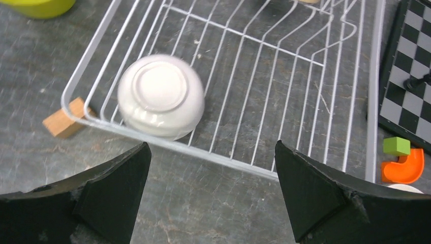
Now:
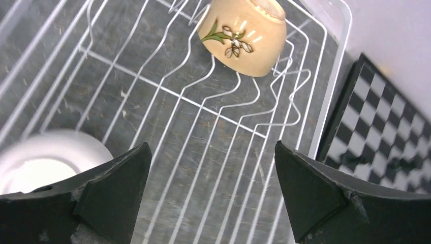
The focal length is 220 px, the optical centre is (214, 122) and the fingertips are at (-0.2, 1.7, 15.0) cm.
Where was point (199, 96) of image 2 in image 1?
[259, 33]
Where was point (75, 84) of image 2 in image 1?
[161, 37]
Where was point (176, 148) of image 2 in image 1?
[244, 82]
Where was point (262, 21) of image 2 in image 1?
out of view
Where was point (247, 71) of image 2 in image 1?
out of view
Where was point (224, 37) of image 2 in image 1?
out of view
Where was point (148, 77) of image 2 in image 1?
[216, 21]
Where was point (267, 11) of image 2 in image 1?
out of view
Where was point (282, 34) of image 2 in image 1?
out of view
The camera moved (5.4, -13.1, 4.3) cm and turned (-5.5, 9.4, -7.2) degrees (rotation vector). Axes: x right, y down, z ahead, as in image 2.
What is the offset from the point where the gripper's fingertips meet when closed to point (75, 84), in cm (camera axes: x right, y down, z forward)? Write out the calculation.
Match in image 1: (161, 37)
Lens distortion: small
Corrected for the turn = (161, 37) rotated by (5.5, -9.4, 7.2) degrees = (131, -3)
Disparity in y = -3 − 84 = -87 px
Pixels from centre = -3 − 122 = -125 px
Depth = (focal length × move down − pixels from centre × move ahead) / disparity = (220 × (-13.1) − (-125) × 4.3) / (-87) = (-2882 − (-537.5)) / (-87) = -2344.5 / (-87) = 26.9 cm
Right of the camera = (x − centre x) × depth / focal length = (75 − 214) × 26.9 / 220 = -17.0 cm
Down from the camera = (y − centre y) × depth / focal length = (84 − 122) × 26.9 / 220 = -4.6 cm
Offset = (right, down, depth) − fingertips = (-17.0, -4.6, 26.9) − (-0.2, 1.7, 15.0) = (-16.8, -6.3, 11.9) cm
Is that point where the fingertips would close? no
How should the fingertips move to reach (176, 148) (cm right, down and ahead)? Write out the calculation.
Match in image 1: (244, 82)
Lens distortion: small
Corrected for the turn = (244, 82) rotated by (5.5, -9.4, 7.2) degrees = (214, 62)
Disparity in y = 62 − 148 = -86 px
Pixels from centre = 62 − 122 = -60 px
Depth = (focal length × move down − pixels from centre × move ahead) / disparity = (220 × (-13.1) − (-60) × 4.3) / (-86) = (-2882 − (-258)) / (-86) = -2624 / (-86) = 30.5 cm
Right of the camera = (x − centre x) × depth / focal length = (176 − 214) × 30.5 / 220 = -5.3 cm
Down from the camera = (y − centre y) × depth / focal length = (148 − 122) × 30.5 / 220 = 3.6 cm
Offset = (right, down, depth) − fingertips = (-5.3, 3.6, 30.5) − (-0.2, 1.7, 15.0) = (-5.1, 1.9, 15.5) cm
Is that point where the fingertips would close? no
